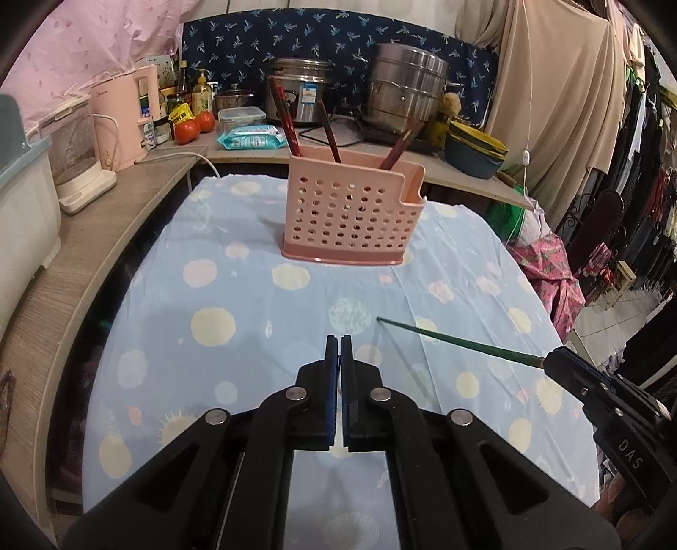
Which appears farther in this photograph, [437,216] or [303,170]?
[437,216]

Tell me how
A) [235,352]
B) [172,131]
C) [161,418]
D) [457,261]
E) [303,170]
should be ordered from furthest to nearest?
[172,131] > [457,261] > [303,170] > [235,352] > [161,418]

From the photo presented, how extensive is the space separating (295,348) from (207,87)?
1.032m

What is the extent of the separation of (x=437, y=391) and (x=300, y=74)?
0.919m

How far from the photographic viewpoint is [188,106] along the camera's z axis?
73.4cm

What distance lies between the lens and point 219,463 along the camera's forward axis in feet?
0.164

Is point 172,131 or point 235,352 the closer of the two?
point 235,352

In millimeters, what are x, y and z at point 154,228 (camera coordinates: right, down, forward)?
(-322, -81, 364)

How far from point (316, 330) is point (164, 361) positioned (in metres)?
0.175

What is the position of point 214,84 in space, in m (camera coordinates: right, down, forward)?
(-0.529, -0.805, 0.791)

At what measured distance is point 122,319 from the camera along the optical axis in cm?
23.5

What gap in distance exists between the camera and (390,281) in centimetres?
36.1

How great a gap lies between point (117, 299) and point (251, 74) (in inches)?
43.05

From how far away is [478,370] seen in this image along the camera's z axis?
0.277 metres

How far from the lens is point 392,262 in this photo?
1.282 feet

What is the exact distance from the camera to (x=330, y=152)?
31.8cm

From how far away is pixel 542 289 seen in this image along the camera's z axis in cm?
75.7

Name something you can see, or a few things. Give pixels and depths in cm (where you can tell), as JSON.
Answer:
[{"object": "pink kettle", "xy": [123, 123]}, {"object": "wooden counter", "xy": [85, 237]}, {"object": "chopstick", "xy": [457, 342]}, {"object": "pink perforated utensil holder", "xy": [353, 216], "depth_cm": 32.2}]
